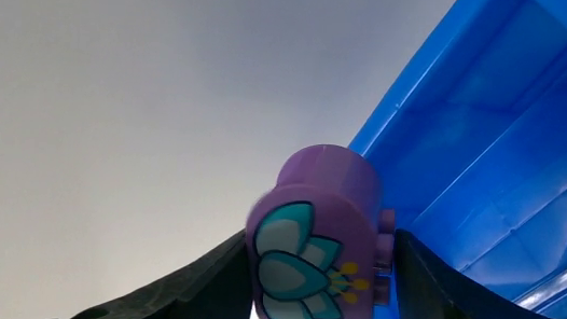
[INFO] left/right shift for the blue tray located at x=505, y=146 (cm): right by 9.0
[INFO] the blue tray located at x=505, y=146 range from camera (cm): 21.9
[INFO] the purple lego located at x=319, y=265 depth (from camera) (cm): 12.2
